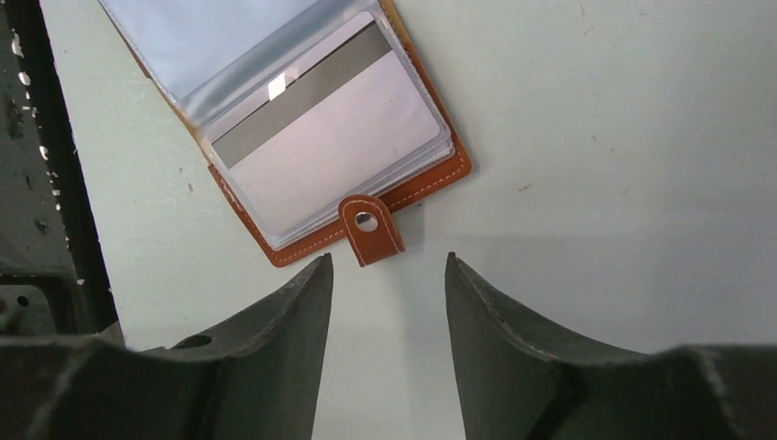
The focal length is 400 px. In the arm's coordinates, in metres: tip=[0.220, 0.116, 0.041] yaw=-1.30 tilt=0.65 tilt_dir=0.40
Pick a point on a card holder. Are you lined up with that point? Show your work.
Card holder: at (333, 139)
Where the gripper would land if lowered straight down: (391, 250)
Error right in the image ≈ -0.024 m
Error up in the image ≈ 0.045 m
Image right, in the arm's axes = (cos(yaw), sin(yaw)) = (cos(-1.30), sin(-1.30)) = (0.267, -0.964)
Image up, in the arm's axes = (-sin(yaw), cos(yaw)) = (0.964, 0.267)
Move = error right * image right + error up * image up = -0.024 * (0.267, -0.964) + 0.045 * (0.964, 0.267) = (0.037, 0.035) m
Goal = tip + move = (0.220, 0.116) + (0.037, 0.035) = (0.257, 0.151) m
Distance to move = sqrt(0.037^2 + 0.035^2) = 0.051 m
Lined up (within 0.02 m)? 0.051 >= 0.02, so no
